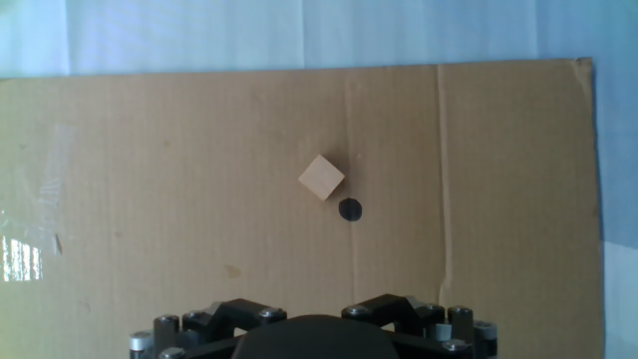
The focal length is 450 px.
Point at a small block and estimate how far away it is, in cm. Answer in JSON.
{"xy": [322, 178], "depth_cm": 38.4}
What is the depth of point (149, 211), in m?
0.41
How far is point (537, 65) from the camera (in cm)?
41.4
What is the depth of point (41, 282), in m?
0.40
